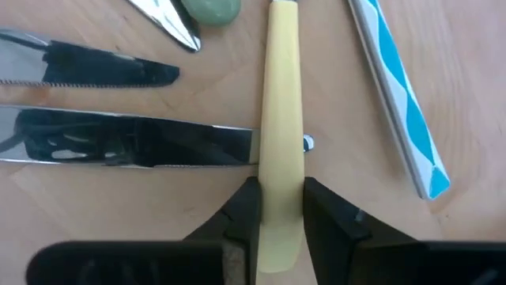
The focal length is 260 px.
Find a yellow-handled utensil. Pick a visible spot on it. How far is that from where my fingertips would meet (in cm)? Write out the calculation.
Where the fingertips would meet: pixel (278, 187), depth ≈ 10.9 cm
Yellow-handled utensil: pixel (283, 94), depth ≈ 9.2 cm
Forward = object depth − fingertip depth = 9.2 − 10.9 = -1.7 cm
Right of the fingertips ≈ 0.0 cm
Down from the fingertips ≈ -3.6 cm
Distance = √(forward² + right² + down²) = √((-1.7)² + 0.0² + (-3.6)²) = 4.0 cm
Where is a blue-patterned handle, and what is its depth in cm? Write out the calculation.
Pixel: (400, 94)
Edge pixels: (384, 102), (413, 91)
Apparent size = √((413 − 384)² + (102 − 91)²) = 31 px
Real size ≈ 1.3 cm
Distance = focal length × real size / apparent size = 260 × 1.3 / 31 = 10.9 cm
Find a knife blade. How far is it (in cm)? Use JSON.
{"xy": [135, 146], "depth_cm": 9.0}
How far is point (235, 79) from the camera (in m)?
0.096
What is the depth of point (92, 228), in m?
0.094
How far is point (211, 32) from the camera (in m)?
0.090
